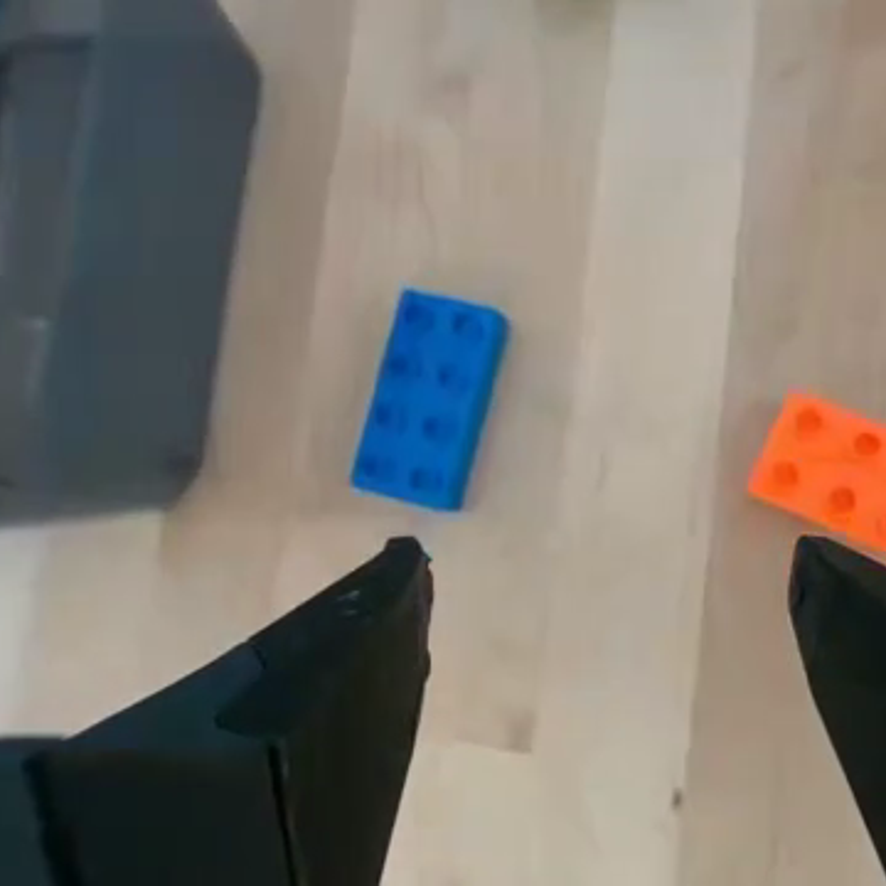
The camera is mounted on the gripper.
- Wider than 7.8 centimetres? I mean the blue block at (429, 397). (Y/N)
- N.
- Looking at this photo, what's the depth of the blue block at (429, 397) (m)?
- 0.240 metres.
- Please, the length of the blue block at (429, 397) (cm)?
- 6.3 centimetres.
